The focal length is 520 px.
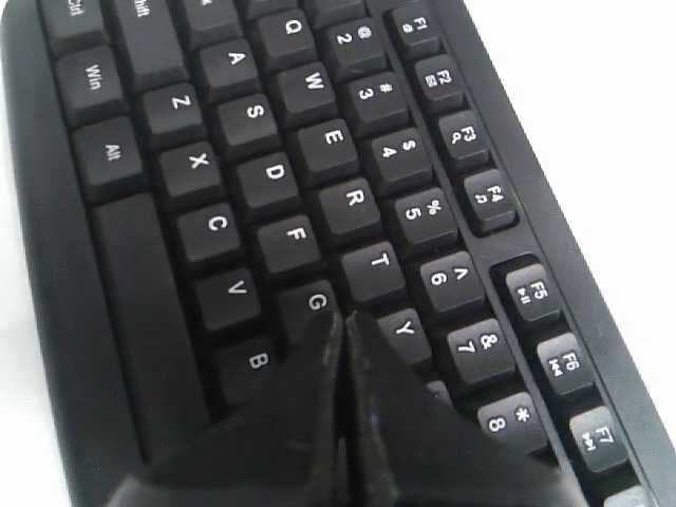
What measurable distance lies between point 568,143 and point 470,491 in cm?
15.0

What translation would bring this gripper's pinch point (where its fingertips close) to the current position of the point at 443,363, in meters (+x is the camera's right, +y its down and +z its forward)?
(0.025, 0.000, 0.012)

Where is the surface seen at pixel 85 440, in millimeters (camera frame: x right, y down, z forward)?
(-61, 51, 128)

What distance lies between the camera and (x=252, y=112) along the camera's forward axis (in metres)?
0.147

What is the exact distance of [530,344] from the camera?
133 mm

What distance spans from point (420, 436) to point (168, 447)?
82 mm

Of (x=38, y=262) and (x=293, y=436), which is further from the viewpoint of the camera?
(x=38, y=262)

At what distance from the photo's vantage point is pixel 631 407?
13.2 centimetres

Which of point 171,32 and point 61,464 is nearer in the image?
point 61,464

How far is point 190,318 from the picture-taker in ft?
0.437

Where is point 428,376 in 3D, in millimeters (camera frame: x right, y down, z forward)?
(23, 36, 131)

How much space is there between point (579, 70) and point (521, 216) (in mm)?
72

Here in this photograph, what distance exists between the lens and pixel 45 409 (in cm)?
14.1

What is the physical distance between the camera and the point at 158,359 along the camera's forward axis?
0.425ft

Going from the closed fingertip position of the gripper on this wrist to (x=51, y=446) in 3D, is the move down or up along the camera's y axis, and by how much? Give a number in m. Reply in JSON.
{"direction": "down", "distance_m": 0.023}

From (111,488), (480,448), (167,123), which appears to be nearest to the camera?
(480,448)

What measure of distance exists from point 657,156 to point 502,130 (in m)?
0.064

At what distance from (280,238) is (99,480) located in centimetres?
7.2

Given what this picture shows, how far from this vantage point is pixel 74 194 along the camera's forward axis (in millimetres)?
142

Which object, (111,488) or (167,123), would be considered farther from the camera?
(167,123)

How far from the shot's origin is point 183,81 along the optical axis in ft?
0.494

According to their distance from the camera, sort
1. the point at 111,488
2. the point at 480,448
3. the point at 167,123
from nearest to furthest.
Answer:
1. the point at 480,448
2. the point at 111,488
3. the point at 167,123

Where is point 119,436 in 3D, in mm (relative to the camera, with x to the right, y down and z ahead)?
(-53, 49, 127)

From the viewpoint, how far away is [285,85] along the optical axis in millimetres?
149

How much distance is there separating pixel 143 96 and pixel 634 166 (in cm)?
15.6

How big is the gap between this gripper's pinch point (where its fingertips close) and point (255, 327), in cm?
2.7

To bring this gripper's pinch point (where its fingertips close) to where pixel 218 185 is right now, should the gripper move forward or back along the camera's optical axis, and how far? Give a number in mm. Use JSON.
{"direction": "forward", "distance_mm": 21}
